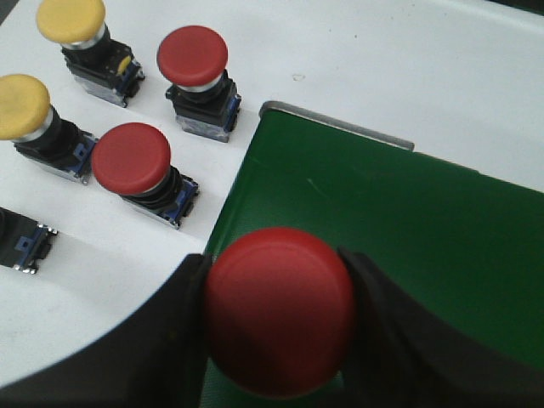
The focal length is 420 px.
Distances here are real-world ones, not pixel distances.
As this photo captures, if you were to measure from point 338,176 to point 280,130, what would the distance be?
0.038m

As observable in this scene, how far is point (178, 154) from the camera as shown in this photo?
0.941 ft

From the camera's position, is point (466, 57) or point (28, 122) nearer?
point (28, 122)

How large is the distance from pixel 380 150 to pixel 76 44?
17.9 centimetres

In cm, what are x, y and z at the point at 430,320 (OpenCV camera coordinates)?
(2.9, 2.4, 7.7)

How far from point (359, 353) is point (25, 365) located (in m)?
0.227

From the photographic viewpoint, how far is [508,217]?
7.75 inches

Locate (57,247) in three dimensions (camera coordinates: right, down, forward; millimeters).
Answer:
(-137, 39, 269)

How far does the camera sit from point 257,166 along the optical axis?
0.684ft

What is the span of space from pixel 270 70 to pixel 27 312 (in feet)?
0.738

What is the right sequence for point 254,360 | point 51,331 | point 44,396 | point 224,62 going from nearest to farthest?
point 44,396
point 254,360
point 224,62
point 51,331

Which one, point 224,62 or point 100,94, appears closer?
point 224,62

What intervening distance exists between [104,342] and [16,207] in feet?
0.814

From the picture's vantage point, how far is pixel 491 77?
305 mm

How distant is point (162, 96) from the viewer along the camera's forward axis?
30.2 centimetres

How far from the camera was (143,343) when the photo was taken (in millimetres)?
71

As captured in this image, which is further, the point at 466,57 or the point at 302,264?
the point at 466,57

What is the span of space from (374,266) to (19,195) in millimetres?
265

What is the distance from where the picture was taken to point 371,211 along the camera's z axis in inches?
7.84

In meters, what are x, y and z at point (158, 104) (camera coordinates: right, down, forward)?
(-0.082, -0.059, 0.300)

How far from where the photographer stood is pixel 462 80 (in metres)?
0.304

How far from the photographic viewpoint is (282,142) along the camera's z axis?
212 millimetres

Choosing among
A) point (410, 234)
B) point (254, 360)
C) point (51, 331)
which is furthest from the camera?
point (51, 331)
